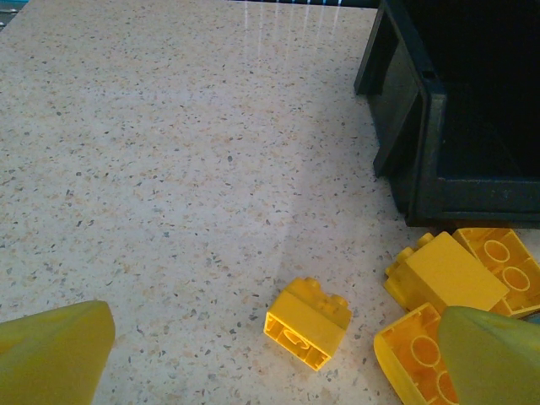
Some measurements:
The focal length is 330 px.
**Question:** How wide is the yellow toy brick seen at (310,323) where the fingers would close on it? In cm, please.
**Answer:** 3.1

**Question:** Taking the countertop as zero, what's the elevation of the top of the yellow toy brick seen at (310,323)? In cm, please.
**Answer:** 3.2

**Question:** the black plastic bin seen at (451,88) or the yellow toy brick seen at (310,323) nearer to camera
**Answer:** yellow toy brick

